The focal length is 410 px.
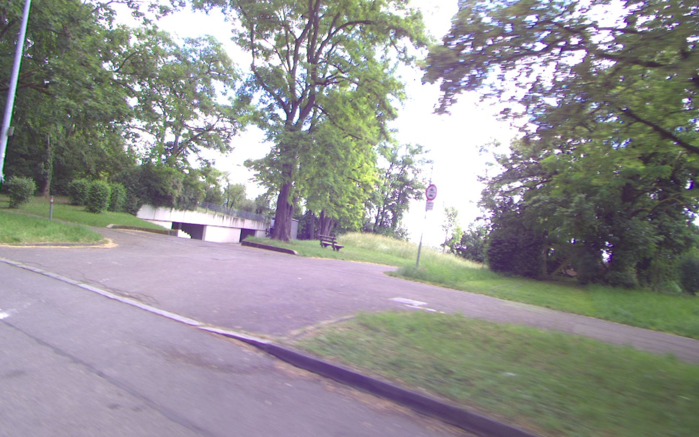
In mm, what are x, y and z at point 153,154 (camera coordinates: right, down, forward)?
(-14857, -4650, 30952)

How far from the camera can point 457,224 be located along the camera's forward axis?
145 feet

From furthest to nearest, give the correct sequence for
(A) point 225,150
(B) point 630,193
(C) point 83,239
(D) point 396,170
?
(D) point 396,170
(A) point 225,150
(B) point 630,193
(C) point 83,239

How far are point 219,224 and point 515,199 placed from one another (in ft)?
112

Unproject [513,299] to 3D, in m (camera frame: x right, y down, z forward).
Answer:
(4.54, 2.17, 11.32)

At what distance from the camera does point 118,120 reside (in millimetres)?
12324

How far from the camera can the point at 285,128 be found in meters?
20.3

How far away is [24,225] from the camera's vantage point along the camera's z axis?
11.5 metres

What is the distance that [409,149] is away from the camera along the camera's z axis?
6403 centimetres

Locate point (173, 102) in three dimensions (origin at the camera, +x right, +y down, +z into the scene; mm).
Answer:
(-6584, -4190, 15286)

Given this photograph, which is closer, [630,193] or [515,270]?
[630,193]

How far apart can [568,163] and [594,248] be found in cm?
369

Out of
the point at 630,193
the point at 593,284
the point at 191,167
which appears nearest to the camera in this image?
the point at 593,284

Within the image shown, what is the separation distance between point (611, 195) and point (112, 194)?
97.4 ft

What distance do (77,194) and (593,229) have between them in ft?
97.9

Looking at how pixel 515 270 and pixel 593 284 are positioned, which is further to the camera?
pixel 515 270

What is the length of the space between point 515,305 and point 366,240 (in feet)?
73.1

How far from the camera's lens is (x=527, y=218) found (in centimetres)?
2014

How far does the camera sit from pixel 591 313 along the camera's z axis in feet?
34.4

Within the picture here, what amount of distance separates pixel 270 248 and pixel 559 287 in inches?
489

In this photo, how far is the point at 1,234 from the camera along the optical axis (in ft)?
28.6

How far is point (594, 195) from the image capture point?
18.2m

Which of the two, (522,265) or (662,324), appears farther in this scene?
(522,265)
